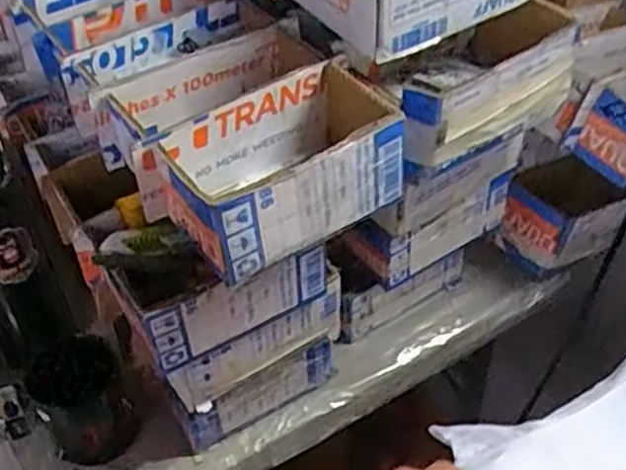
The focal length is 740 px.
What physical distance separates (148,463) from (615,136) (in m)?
0.528

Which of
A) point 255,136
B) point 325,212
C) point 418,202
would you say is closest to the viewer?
point 325,212

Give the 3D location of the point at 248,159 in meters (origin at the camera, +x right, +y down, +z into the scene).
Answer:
(-0.051, -0.059, 0.576)

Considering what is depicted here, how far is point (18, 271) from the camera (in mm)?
689

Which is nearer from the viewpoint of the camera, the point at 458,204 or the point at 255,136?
the point at 255,136

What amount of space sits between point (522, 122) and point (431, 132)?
0.340ft

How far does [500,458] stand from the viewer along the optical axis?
0.527 meters

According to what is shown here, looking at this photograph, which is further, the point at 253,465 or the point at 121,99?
the point at 253,465

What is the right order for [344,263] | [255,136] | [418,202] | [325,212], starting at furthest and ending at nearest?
1. [344,263]
2. [418,202]
3. [255,136]
4. [325,212]

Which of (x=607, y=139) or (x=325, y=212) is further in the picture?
(x=607, y=139)

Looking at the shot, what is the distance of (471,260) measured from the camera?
2.773 ft

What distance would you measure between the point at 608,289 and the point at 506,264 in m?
0.152

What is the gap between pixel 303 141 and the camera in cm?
59.5

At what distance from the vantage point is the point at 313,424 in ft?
2.398

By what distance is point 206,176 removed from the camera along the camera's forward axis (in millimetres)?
559

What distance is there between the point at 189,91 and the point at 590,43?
0.409 metres

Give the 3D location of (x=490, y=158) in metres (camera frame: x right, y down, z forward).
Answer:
(0.161, -0.069, 0.680)

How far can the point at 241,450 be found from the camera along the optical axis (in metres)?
0.703

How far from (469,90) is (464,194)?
6.45 inches

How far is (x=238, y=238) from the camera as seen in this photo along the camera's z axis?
47.9 cm

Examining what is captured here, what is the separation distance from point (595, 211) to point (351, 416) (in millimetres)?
339

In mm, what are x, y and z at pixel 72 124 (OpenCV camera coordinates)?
(-221, -101, 672)

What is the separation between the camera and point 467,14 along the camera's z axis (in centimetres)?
58.1
